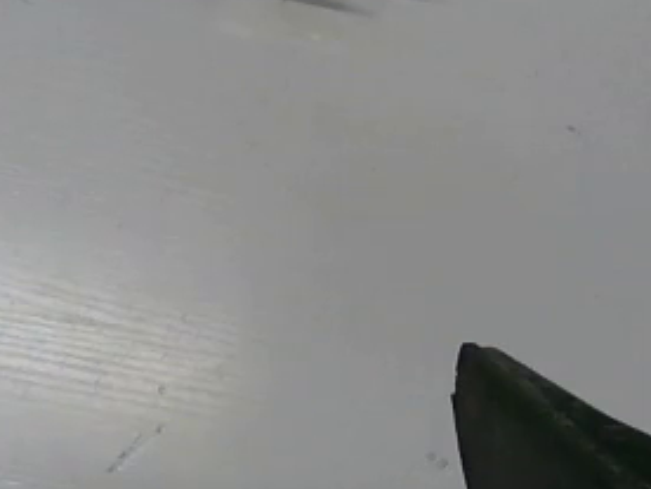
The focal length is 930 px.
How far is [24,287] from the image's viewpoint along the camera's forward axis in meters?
0.374

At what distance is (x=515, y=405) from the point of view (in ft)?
0.393

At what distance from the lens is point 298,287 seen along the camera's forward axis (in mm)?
394

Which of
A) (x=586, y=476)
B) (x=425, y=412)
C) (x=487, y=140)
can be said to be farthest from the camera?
(x=487, y=140)

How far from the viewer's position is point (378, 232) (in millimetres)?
405

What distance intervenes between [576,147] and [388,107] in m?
0.087

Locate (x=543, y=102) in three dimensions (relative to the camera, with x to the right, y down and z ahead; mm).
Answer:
(98, -64, 431)

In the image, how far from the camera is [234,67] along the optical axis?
410 mm

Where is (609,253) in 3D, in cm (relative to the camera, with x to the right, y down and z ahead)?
(12.4, 0.4, 42.1)

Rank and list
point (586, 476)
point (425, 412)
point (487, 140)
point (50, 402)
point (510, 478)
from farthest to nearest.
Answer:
point (487, 140), point (425, 412), point (50, 402), point (510, 478), point (586, 476)

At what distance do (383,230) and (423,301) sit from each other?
3.5 centimetres

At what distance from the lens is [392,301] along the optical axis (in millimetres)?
400

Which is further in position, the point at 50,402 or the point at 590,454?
the point at 50,402

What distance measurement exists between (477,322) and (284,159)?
109 millimetres

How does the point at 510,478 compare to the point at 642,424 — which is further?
the point at 642,424

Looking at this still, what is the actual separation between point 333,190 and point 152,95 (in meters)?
0.089

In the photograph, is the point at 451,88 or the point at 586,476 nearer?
the point at 586,476

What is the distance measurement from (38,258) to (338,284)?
0.415 feet

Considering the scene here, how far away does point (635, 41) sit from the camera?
44.6 centimetres

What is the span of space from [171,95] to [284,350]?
121 mm

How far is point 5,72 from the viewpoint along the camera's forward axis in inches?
15.42

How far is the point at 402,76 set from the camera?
42.2 centimetres

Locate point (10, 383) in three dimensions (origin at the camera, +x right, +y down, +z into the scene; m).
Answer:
(-0.128, 0.057, 0.366)
